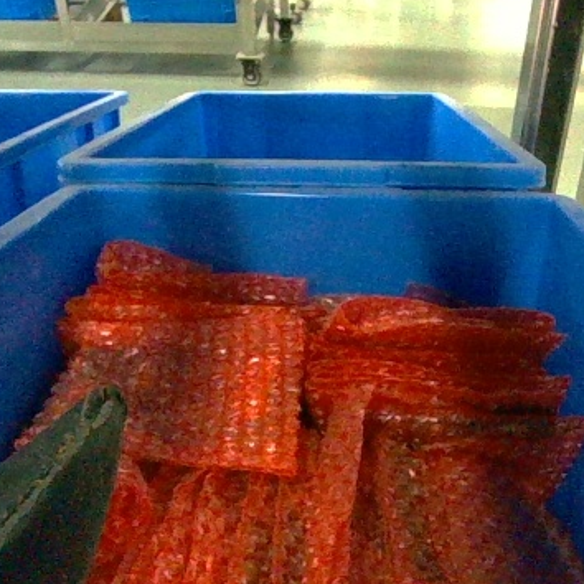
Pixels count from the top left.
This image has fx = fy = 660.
The left/right gap between the gripper fingers and the red bubble-wrap bags near (334, 451) measures 1.0 centimetres left.
Ignoring sideways offset, the red bubble-wrap bags near (334, 451) are ahead of the fingertips along the approach axis by 14.9 centimetres.
